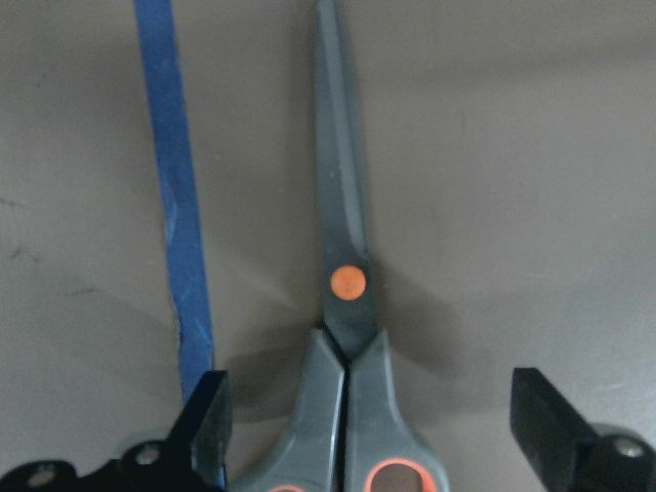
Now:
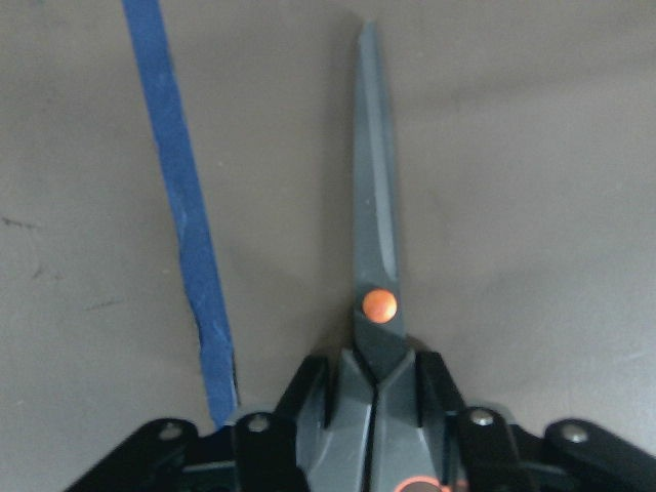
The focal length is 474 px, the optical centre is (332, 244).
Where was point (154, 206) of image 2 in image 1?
[145, 195]
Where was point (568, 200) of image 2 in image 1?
[564, 226]
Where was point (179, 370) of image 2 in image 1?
[156, 365]
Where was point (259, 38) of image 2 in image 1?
[269, 33]
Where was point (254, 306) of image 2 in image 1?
[239, 306]
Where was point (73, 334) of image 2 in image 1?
[48, 319]
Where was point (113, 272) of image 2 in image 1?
[96, 258]
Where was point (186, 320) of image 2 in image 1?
[167, 314]
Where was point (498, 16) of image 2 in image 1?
[511, 36]
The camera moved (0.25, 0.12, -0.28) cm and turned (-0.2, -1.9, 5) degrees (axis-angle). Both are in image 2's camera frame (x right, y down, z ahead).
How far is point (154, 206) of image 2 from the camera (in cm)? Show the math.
In image 1: (145, 195)
Lens distortion: small
Without the rotation = (145, 195) rotated by (0.2, 1.9, -5) degrees = (159, 210)
Parallax in x = 159 - 154 = 5 px, too small to triangulate
Depth by eye: about 14.4 cm
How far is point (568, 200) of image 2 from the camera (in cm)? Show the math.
In image 1: (564, 226)
Lens distortion: small
Without the rotation = (564, 226) rotated by (0.2, 1.9, -5) degrees = (581, 203)
Parallax in x = 581 - 568 = 13 px
Pixels from centre = 581 - 332 = 249 px
Depth = (focal length * move right - pixels from centre * move ahead) / parallax = (474 * 0.25 - 249 * (-0.28)) / 13 = (118.5 - (-69.72)) / 13 = 188.22 / 13 = 14.5 cm
